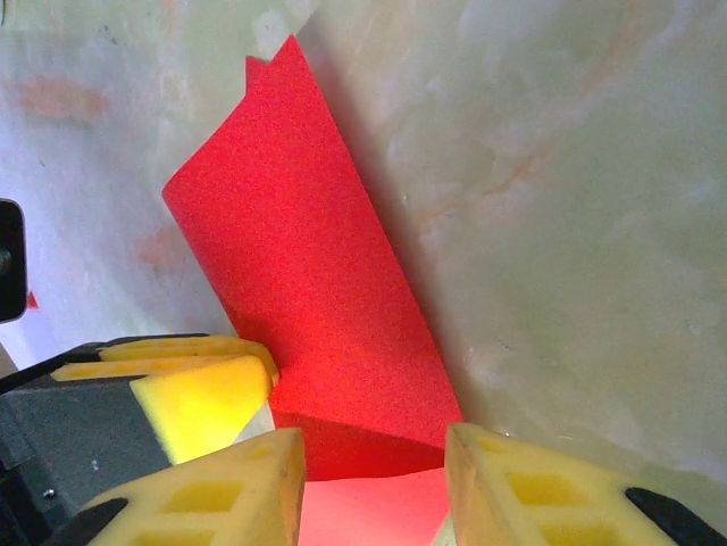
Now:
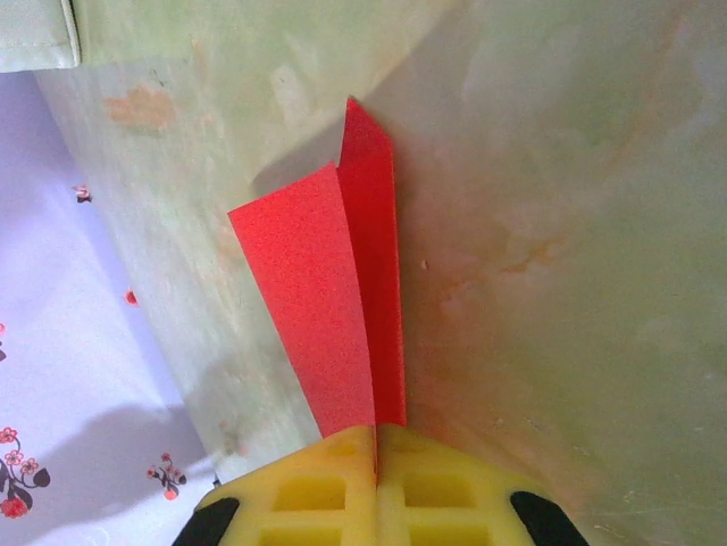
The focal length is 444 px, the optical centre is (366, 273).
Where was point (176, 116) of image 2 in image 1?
[128, 75]
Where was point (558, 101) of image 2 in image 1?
[550, 24]
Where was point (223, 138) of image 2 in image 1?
[185, 94]
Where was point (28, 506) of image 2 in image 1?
out of view
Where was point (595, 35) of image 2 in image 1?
out of view
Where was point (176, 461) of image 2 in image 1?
hidden
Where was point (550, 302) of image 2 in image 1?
[529, 216]
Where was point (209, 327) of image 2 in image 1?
[138, 314]
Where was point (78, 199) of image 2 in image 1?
out of view
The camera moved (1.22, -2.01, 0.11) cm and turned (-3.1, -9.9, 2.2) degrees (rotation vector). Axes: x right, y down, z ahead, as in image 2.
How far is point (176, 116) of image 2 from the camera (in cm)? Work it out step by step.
In image 1: (128, 75)
Lens distortion: small
With the camera's turn undone = (128, 75) rotated by (3.1, 9.9, -2.2) degrees = (208, 69)
Shift in y = 69 - 116 = -47 px
Pixels from centre = 69 - 273 = -204 px
Depth = (focal length · move down - pixels from centre · move ahead) / shift = (444 · (-2.01) - (-204) · 0.11) / (-47) = (-892.44 - (-22.44)) / (-47) = -870 / (-47) = 18.5 cm
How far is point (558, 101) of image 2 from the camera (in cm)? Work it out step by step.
In image 1: (550, 24)
Lens distortion: small
With the camera's turn undone = (550, 24) rotated by (3.1, 9.9, -2.2) degrees = (645, -44)
Shift in y = -44 - 101 = -145 px
Pixels from centre = -44 - 273 = -317 px
Depth = (focal length · move down - pixels from centre · move ahead) / shift = (444 · (-2.01) - (-317) · 0.11) / (-145) = (-892.44 - (-34.87)) / (-145) = -857.57 / (-145) = 5.9 cm
